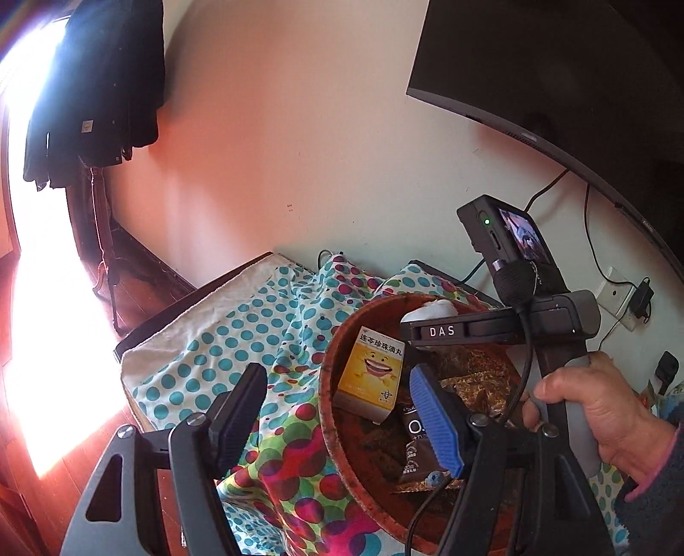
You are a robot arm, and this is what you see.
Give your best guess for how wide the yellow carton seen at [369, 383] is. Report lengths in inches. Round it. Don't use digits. two inches
